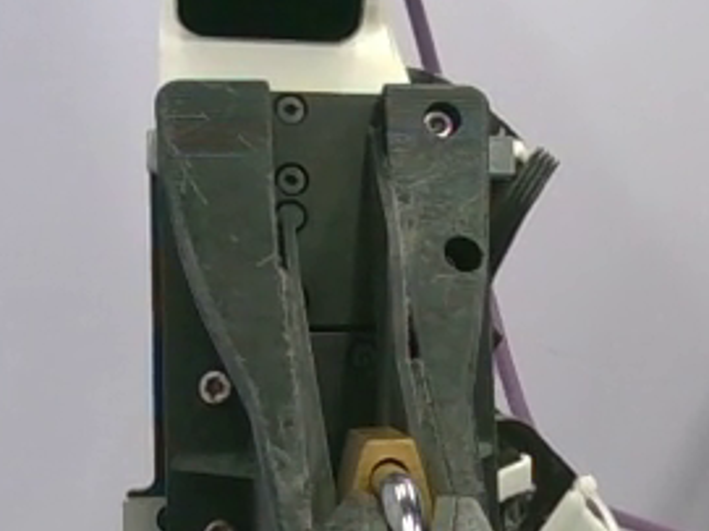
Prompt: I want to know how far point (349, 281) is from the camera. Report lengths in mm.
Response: That's 240 mm.

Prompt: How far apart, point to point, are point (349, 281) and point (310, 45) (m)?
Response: The distance is about 0.059 m.

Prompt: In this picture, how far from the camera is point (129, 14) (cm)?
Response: 78.0 cm.

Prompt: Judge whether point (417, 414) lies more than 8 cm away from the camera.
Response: Yes.

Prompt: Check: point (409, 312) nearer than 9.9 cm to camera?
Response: No.

